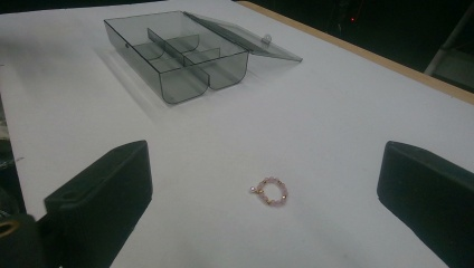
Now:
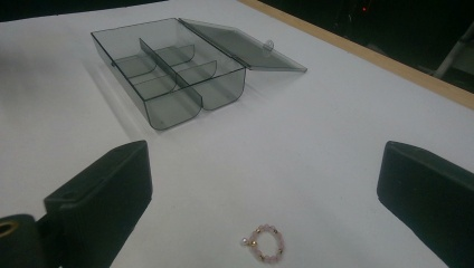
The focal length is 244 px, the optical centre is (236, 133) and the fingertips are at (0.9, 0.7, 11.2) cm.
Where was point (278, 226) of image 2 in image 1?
[281, 179]
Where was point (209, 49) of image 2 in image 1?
[213, 38]
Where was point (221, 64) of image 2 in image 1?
[225, 50]
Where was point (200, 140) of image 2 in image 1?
[207, 113]
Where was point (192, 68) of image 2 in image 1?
[198, 53]
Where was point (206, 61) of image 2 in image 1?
[210, 48]
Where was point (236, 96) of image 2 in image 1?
[238, 79]
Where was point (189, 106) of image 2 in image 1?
[196, 85]
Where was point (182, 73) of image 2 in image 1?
[189, 56]
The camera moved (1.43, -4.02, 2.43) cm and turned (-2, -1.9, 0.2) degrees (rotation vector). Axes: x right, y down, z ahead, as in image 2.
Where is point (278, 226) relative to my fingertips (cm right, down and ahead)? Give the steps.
In image 1: (281, 179)
Lens distortion: small
Corrected for the turn = (281, 179) rotated by (2, 1.9, -0.2) degrees = (289, 170)
Parallax in y = 170 − 226 = -56 px
Pixels from centre = 170 − 133 = 37 px
Depth = (focal length × move down − pixels from centre × move ahead) / parallax = (244 × (-4.02) − 37 × 2.43) / (-56) = (-980.88 − 89.91) / (-56) = -1070.79 / (-56) = 19.1 cm
Right of the camera = (x − centre x) × depth / focal length = (278 − 236) × 19.1 / 244 = 3.3 cm
Down from the camera = (y − centre y) × depth / focal length = (226 − 133) × 19.1 / 244 = 7.3 cm
From the fingertips = (right, down, depth) − fingertips = (3.3, 7.3, 19.1) − (0.9, 0.7, 11.2) = (2.4, 6.6, 7.9) cm
Between the fingers? no
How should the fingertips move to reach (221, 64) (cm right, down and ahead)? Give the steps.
In image 1: (225, 50)
Lens distortion: small
Corrected for the turn = (225, 50) rotated by (2, 1.9, -0.2) degrees = (233, 40)
Parallax in y = 40 − 64 = -24 px
Pixels from centre = 40 − 133 = -93 px
Depth = (focal length × move down − pixels from centre × move ahead) / parallax = (244 × (-4.02) − (-93) × 2.43) / (-24) = (-980.88 − (-225.99)) / (-24) = -754.89 / (-24) = 31.5 cm
Right of the camera = (x − centre x) × depth / focal length = (221 − 236) × 31.5 / 244 = -1.9 cm
Down from the camera = (y − centre y) × depth / focal length = (64 − 133) × 31.5 / 244 = -8.9 cm
From the fingertips = (right, down, depth) − fingertips = (-1.9, -8.9, 31.5) − (0.9, 0.7, 11.2) = (-2.8, -9.6, 20.3) cm
Between the fingers? no
